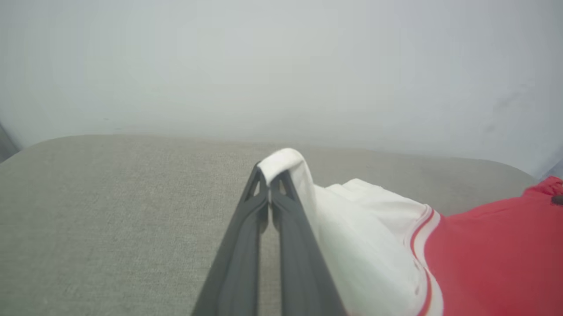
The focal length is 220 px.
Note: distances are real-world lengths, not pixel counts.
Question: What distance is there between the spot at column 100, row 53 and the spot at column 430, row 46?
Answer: 0.747 metres.

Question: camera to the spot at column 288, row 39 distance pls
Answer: 0.465 metres.

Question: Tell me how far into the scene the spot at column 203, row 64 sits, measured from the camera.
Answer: 0.480 metres.

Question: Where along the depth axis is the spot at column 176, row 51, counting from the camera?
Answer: 0.459 metres.

